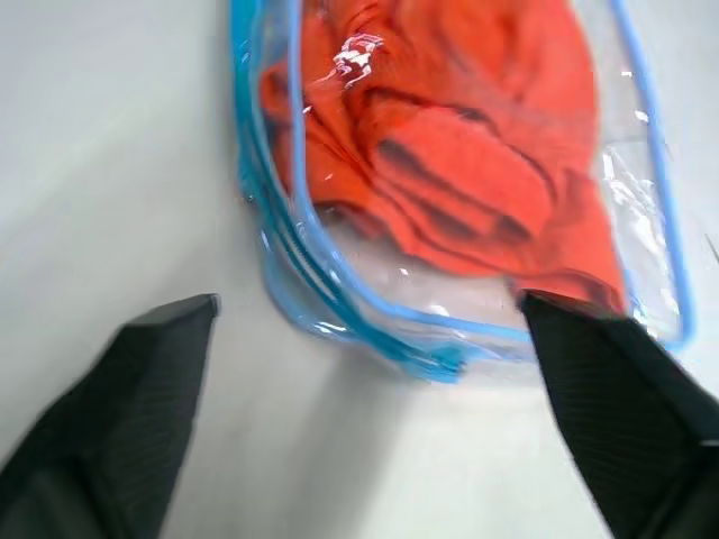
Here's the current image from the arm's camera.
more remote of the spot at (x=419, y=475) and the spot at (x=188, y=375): The spot at (x=419, y=475)
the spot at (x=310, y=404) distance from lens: 0.145 metres
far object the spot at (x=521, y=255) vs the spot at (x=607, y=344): The spot at (x=521, y=255)
